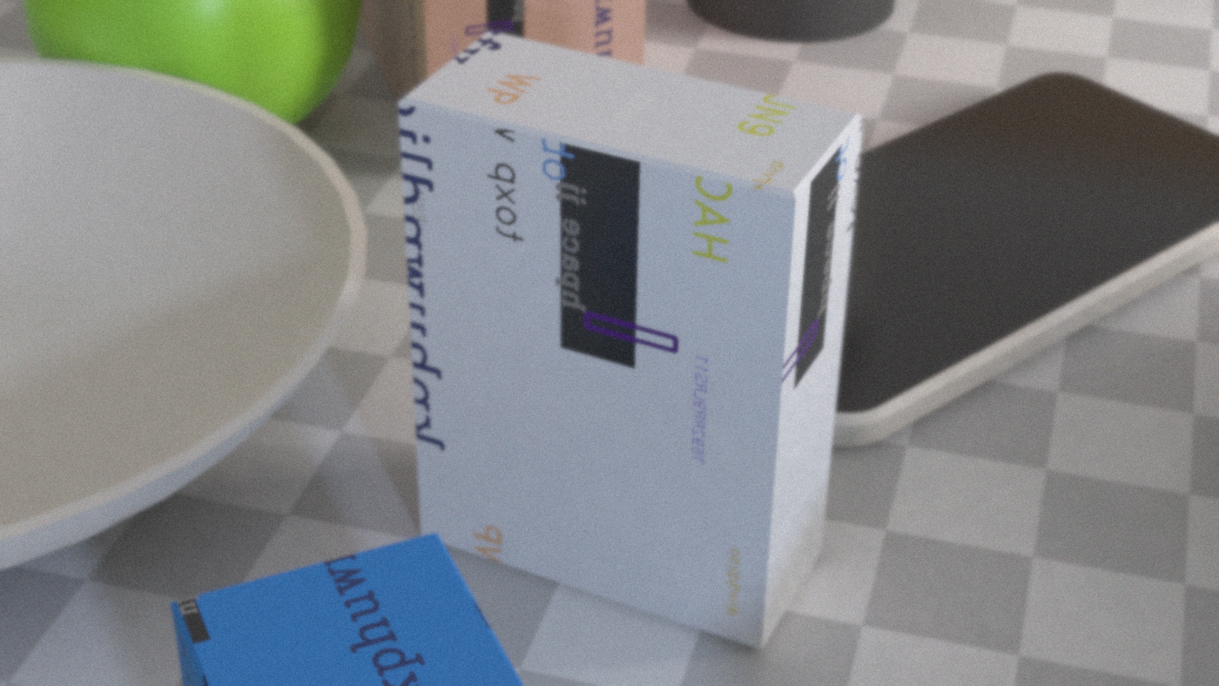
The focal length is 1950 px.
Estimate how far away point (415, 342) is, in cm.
33.4
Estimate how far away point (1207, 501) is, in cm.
37.1
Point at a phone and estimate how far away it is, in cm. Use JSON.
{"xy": [1010, 238], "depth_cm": 43.4}
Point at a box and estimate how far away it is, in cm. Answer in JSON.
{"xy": [627, 326], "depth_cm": 31.1}
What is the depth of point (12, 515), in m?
0.36
